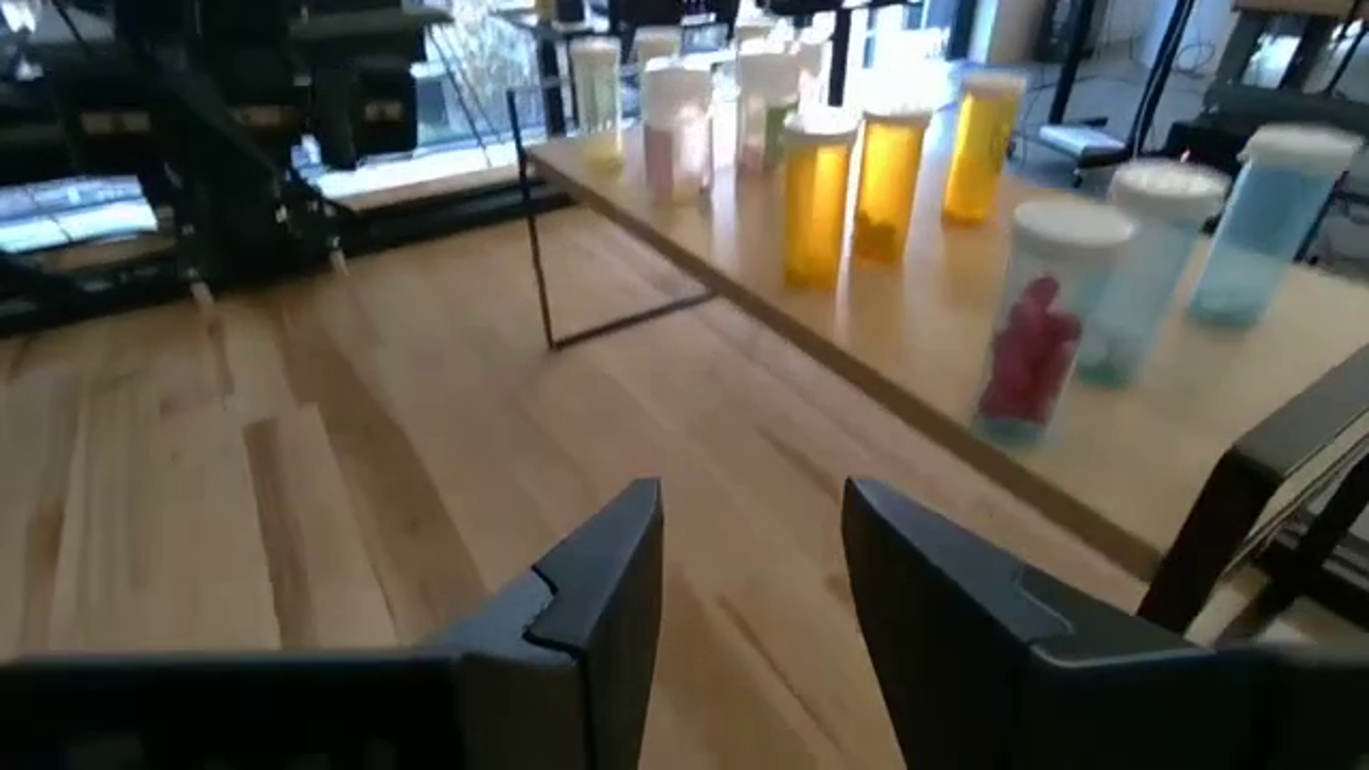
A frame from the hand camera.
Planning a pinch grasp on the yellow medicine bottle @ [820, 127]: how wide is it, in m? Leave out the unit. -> 0.02
